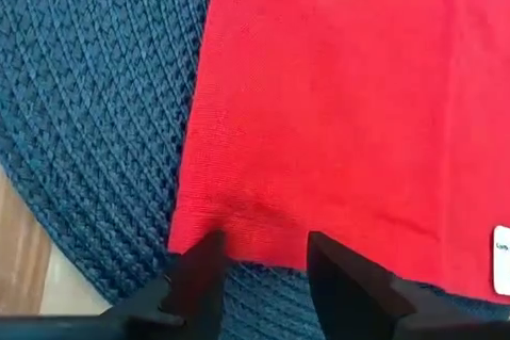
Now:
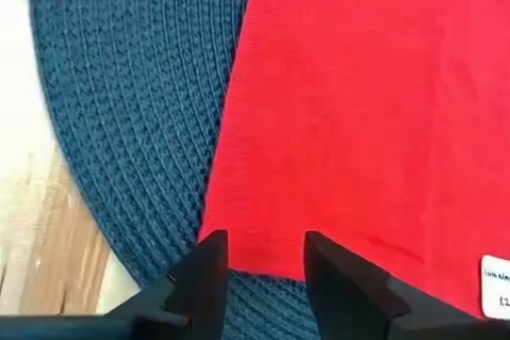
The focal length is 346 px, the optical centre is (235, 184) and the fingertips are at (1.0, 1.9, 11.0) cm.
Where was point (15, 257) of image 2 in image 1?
out of view
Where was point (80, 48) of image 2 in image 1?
out of view
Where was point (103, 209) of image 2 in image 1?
[41, 193]
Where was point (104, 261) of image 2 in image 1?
[47, 256]
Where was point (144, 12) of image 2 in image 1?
out of view
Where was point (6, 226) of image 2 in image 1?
out of view
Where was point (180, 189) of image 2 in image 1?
[146, 162]
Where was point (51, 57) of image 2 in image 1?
out of view
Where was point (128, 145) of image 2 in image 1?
[71, 108]
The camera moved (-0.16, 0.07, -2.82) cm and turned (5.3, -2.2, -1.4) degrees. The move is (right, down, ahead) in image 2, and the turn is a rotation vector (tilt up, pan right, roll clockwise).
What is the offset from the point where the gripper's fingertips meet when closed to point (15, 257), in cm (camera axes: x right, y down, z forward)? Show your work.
Same point in image 1: out of view, so can't triangulate
Estimated depth ≈ 10.7 cm
Right of the camera = (x - centre x) * depth / focal length = (15 - 235) * 10.7 / 346 = -6.8 cm
Down from the camera = (y - centre y) * depth / focal length = (257 - 184) * 10.7 / 346 = 2.3 cm
Offset = (right, down, depth) - fingertips = (-6.8, 2.3, 10.7) - (1.0, 1.9, 11.0) = (-7.8, 0.4, -0.3) cm
Is that point where the fingertips would close? no
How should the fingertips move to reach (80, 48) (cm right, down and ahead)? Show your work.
Same point in image 1: out of view, so can't triangulate
Estimated depth ≈ 11.6 cm
Right of the camera = (x - centre x) * depth / focal length = (80 - 235) * 11.6 / 346 = -5.2 cm
Down from the camera = (y - centre y) * depth / focal length = (48 - 184) * 11.6 / 346 = -4.6 cm
Offset = (right, down, depth) - fingertips = (-5.2, -4.6, 11.6) - (1.0, 1.9, 11.0) = (-6.2, -6.5, 0.6) cm
Is that point where the fingertips would close? no
